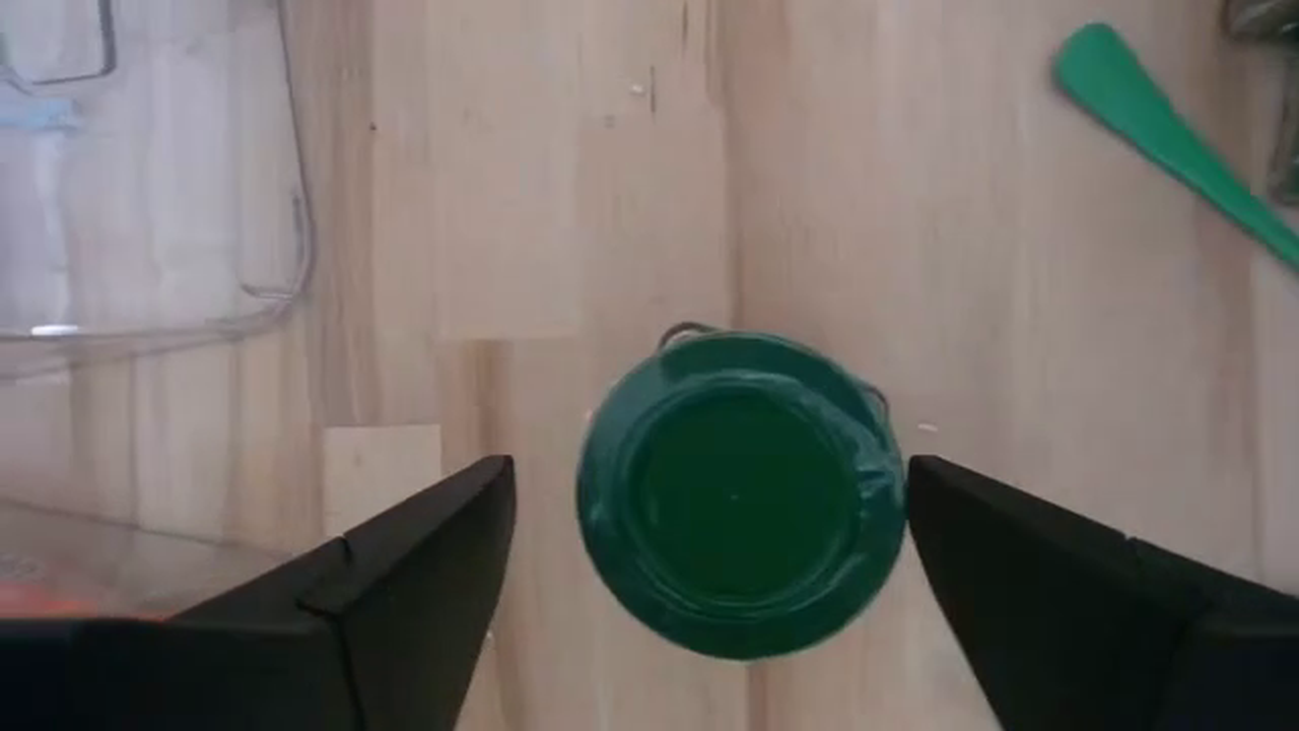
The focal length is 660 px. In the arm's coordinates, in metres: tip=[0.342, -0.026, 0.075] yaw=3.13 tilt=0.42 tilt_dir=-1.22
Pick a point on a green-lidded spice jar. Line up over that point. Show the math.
Green-lidded spice jar: pixel (751, 476)
Going straight down, the gripper lands at: (735, 449)
Offset right in the picture ≈ 0.007 m
Offset up in the picture ≈ 0.004 m
Picture right, in the arm's axes = (cos(yaw), sin(yaw)) = (cos(3.13), sin(3.13)) = (-1.000, 0.012)
Picture up, in the arm's axes = (-sin(yaw), cos(yaw)) = (-0.012, -1.000)
Move = offset right * picture right + offset up * picture up = 0.007 * (-1.000, 0.012) + 0.004 * (-0.012, -1.000) = (-0.007, -0.004) m
Target = tip + move = (0.342, -0.026) + (-0.007, -0.004) = (0.335, -0.030) m
Distance to move = sqrt((-0.007)^2 + (-0.004)^2) = 0.008 m
Lined up before moving (within 0.02 m)? 0.008 < 0.02, so yes
